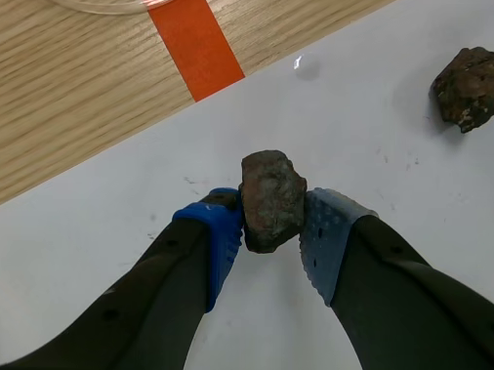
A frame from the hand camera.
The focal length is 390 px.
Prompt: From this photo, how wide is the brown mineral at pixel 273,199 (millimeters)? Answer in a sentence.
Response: Side to side, the width of the brown mineral at pixel 273,199 is about 21 millimeters.

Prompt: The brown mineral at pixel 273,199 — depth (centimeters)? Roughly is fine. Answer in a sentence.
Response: The estimated depth of the brown mineral at pixel 273,199 from the camera is 12 centimeters.

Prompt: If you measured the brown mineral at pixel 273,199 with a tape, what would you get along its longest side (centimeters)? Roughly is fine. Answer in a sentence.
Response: Tip to tip, the brown mineral at pixel 273,199 measures about 3 centimeters.

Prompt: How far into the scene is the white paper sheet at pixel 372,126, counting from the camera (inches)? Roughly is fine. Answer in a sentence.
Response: The white paper sheet at pixel 372,126 sits 5 inches from the camera.

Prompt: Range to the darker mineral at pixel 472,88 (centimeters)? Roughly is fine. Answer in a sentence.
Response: The darker mineral at pixel 472,88 appears at a camera distance of 12 centimeters.

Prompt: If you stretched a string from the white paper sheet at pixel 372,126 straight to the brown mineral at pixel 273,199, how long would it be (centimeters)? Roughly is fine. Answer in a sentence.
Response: A string stretched from the white paper sheet at pixel 372,126 to the brown mineral at pixel 273,199 would measure 5 centimeters.

